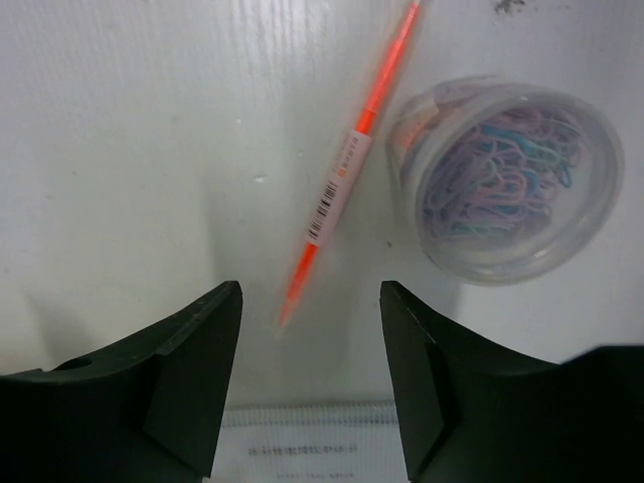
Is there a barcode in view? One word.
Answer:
Yes
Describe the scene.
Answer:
A thin orange stick with a barcode label lies on a pale surface between two black gripper fingers. To its right is a clear round container holding pink, blue and purple looped pieces. Part of a white item with a ridged edge and blurry printing shows at the bottom.
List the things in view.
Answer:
An orange stick with a barcode label, a clear container of colorful loops, a white item with blurry printing, and two black gripper fingers on a pale surface.
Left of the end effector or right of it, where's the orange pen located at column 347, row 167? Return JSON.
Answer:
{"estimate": "right"}
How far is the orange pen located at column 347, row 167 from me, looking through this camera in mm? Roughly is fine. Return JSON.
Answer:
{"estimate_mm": 153}
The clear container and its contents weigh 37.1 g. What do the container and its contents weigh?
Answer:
37.1 g
